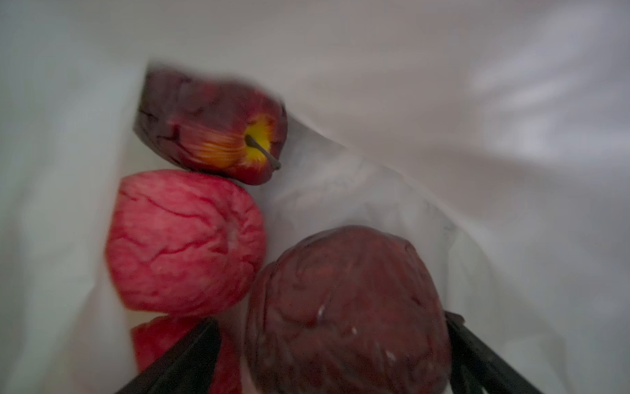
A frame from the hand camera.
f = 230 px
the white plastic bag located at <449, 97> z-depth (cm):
12
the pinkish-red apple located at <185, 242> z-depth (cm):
9
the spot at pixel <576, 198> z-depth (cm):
11
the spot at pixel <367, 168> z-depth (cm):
13
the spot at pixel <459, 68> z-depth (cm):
12
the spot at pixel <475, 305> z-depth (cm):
11
